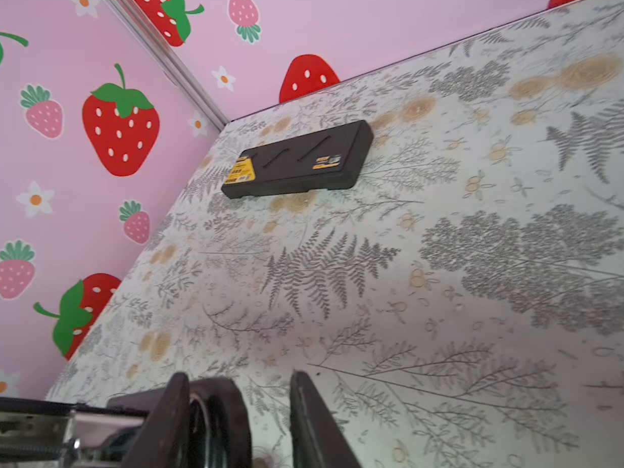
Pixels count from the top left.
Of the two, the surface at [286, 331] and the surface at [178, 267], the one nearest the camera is the surface at [286, 331].
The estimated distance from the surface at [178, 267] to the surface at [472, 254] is 41.5 centimetres.
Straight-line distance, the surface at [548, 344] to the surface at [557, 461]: 5.8 centimetres.
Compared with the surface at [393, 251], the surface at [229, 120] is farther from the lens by 50.0 centimetres.
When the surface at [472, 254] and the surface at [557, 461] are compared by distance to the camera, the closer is the surface at [557, 461].
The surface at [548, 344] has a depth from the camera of 24.6 centimetres.
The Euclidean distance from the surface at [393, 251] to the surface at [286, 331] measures 12.5 centimetres.
